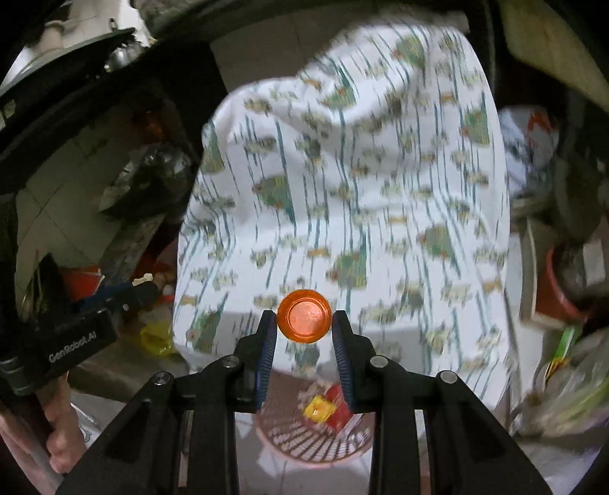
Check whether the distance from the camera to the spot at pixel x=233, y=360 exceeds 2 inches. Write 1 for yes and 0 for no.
1
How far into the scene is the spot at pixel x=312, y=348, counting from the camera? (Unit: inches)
11.7 inches.
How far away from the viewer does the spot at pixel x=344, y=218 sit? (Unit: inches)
17.0 inches.
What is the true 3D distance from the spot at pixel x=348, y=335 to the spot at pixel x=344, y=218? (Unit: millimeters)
358 millimeters.
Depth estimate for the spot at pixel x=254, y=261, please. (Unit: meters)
0.423 meters.
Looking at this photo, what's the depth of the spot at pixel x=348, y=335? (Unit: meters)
0.095 meters.
